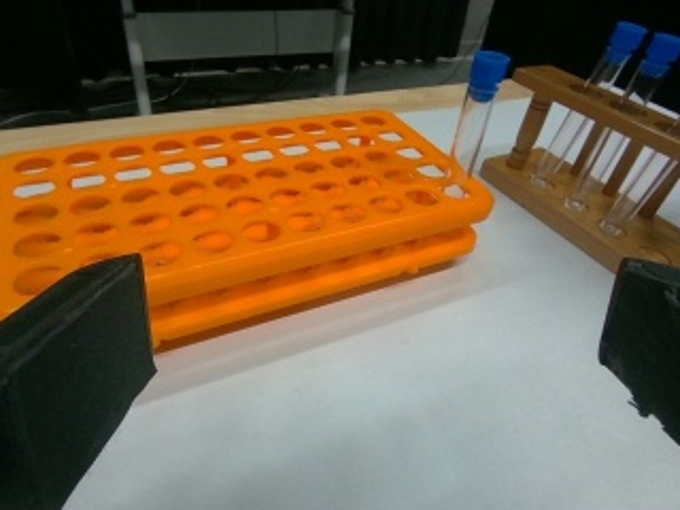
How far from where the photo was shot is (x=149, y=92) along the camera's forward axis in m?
1.880

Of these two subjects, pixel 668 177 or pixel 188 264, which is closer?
pixel 188 264

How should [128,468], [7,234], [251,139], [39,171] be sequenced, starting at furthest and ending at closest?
1. [251,139]
2. [39,171]
3. [7,234]
4. [128,468]

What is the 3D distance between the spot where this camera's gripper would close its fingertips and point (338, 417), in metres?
0.104

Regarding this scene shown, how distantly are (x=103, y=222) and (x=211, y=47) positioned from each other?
5.224 ft

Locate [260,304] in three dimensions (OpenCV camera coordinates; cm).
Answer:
(-3.8, 2.3, 21.7)

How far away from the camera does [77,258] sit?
7.34 inches

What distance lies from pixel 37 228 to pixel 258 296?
10.0 centimetres

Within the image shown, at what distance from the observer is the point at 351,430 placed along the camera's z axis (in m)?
0.193

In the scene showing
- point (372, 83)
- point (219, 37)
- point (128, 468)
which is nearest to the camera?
point (128, 468)

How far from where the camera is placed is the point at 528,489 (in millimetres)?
181

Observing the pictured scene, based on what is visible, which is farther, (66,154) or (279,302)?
(66,154)

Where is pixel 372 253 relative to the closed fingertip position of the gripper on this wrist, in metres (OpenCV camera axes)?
(0.009, -0.008, 0.126)

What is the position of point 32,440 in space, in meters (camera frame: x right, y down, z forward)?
(-0.038, 0.023, 0.056)

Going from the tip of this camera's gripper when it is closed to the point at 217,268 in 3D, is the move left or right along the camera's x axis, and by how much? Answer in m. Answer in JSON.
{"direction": "left", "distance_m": 0.059}

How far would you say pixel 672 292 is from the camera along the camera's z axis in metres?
0.072

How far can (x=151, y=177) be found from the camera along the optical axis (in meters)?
0.234

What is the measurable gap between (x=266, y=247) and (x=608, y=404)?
17.4cm

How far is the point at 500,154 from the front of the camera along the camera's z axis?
0.406 metres

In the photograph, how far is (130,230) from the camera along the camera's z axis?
7.95 inches

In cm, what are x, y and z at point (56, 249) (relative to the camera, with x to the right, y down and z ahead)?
(-11.8, -0.2, 18.8)

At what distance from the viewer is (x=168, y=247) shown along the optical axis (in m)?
0.198

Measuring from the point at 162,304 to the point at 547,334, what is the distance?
7.64 inches

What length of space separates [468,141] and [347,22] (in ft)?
5.444

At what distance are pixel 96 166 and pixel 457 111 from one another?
1.162ft

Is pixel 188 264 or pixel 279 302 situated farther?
pixel 279 302

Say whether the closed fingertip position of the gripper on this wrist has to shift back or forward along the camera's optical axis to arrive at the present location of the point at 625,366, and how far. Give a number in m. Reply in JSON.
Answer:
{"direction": "back", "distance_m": 0.032}
